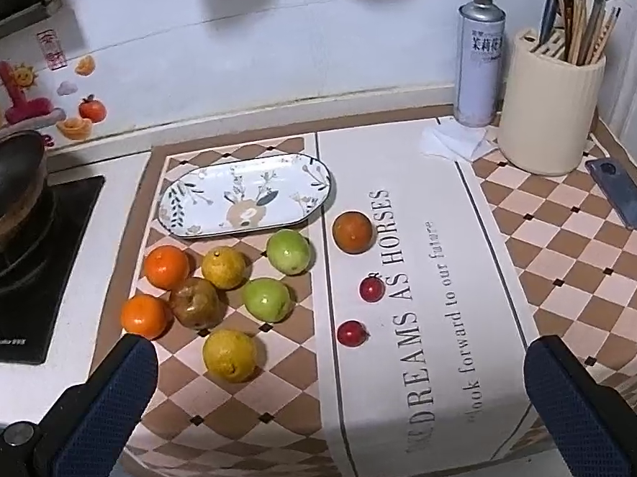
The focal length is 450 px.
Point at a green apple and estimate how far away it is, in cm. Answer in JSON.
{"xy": [288, 250], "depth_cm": 56.8}
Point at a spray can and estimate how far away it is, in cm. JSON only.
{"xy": [480, 19], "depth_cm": 62.6}
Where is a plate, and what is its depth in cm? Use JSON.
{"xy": [232, 198], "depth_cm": 69.3}
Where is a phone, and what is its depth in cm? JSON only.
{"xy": [612, 178], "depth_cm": 63.6}
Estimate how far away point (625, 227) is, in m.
0.575
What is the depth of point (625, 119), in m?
0.721
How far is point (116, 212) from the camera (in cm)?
71.0
